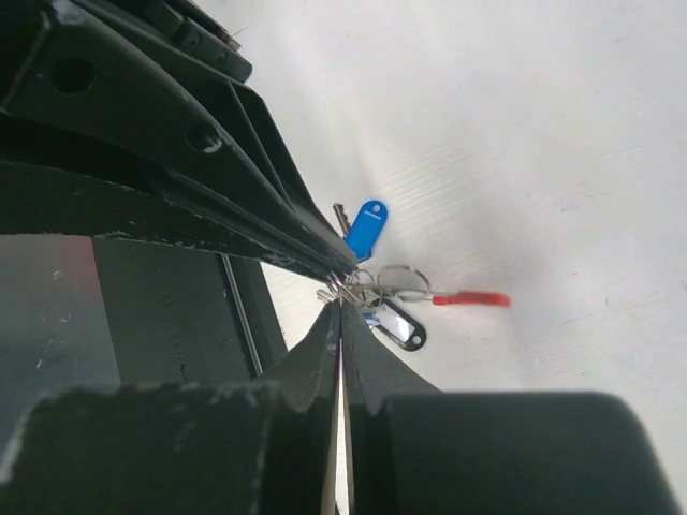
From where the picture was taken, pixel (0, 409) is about 41.7 cm away.
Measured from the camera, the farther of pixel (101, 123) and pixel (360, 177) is pixel (360, 177).
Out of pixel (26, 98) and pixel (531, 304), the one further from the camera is pixel (531, 304).
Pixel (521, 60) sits 30.1 cm from the camera.
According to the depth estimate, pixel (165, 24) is 11.9 cm from the camera.
